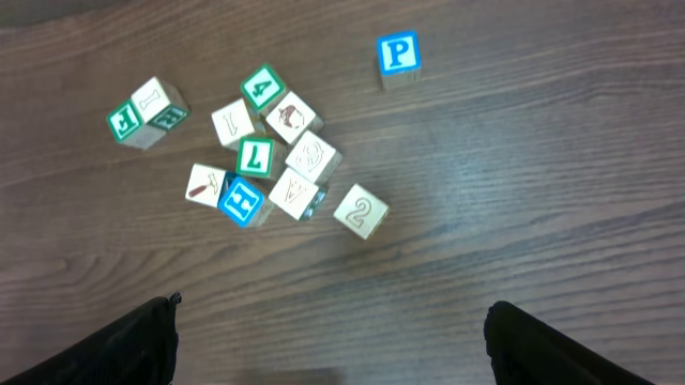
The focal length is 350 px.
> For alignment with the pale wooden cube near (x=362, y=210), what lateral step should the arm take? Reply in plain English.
Probably 1.6 centimetres to the right.
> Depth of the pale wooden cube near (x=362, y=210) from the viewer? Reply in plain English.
Maybe 25.3 centimetres.
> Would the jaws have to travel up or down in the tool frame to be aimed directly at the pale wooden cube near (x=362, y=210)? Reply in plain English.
It's down.
